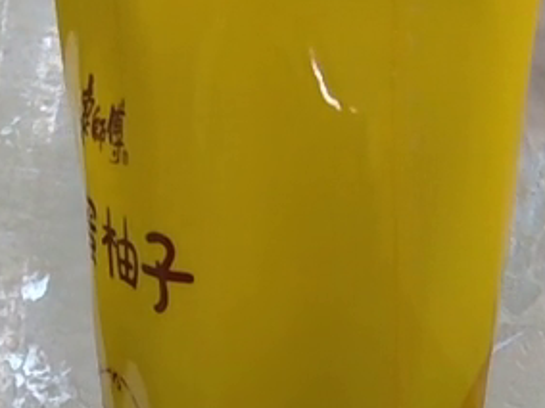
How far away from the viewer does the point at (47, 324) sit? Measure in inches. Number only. 10.3
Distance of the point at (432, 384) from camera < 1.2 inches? no
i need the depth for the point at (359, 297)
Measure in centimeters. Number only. 6.2
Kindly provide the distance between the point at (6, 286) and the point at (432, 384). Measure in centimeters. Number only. 22.3
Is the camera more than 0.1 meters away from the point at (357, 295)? no
